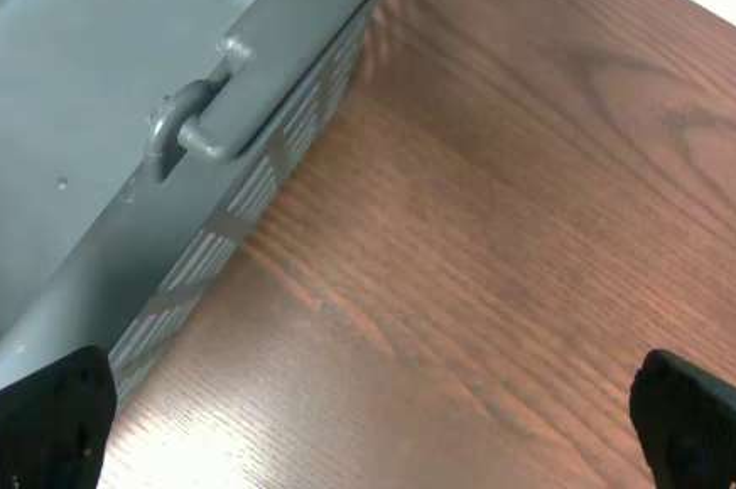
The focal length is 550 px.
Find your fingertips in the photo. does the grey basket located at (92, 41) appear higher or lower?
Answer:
higher
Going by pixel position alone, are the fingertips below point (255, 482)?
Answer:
no
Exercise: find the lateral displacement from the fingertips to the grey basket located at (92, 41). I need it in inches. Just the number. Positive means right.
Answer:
-7.7
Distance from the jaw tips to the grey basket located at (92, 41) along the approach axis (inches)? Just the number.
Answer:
12.5
